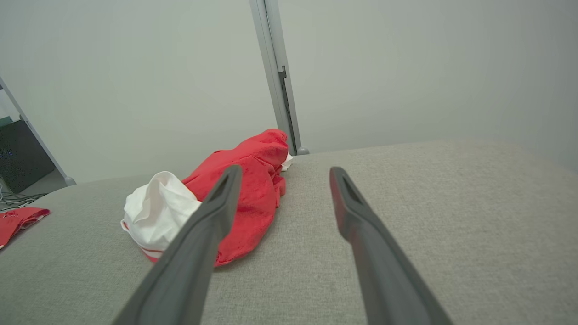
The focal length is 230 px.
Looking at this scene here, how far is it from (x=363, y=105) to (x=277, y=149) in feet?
1.400

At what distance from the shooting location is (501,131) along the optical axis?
2.050 ft

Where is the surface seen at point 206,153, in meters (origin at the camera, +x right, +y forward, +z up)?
(-0.289, 0.785, 0.032)

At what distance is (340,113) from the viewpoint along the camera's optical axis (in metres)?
0.665

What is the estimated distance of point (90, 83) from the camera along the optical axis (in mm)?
710

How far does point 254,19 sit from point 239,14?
0.040 metres

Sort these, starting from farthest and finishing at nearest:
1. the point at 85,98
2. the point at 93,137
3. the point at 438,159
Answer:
the point at 93,137 → the point at 85,98 → the point at 438,159

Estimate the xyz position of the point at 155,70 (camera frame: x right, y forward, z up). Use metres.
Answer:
(-0.401, 0.665, 0.277)

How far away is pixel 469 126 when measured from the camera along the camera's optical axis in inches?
24.83

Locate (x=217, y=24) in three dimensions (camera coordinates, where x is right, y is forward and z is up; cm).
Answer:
(-18.9, 58.5, 36.6)

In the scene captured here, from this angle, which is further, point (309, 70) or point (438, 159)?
point (309, 70)

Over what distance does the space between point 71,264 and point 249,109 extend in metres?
0.534

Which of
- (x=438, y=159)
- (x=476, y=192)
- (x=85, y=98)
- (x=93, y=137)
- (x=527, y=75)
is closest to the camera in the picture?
(x=476, y=192)

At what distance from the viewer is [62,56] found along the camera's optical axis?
67.4cm

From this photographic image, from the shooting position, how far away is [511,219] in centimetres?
22.0

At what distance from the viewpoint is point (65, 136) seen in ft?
2.724

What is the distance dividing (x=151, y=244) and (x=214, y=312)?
93 millimetres

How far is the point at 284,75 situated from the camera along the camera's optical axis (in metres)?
0.639

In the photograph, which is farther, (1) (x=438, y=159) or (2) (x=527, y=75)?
(2) (x=527, y=75)

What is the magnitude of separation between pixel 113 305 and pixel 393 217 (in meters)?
0.303

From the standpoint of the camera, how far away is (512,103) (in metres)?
0.583

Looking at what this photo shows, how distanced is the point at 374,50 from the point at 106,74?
806mm
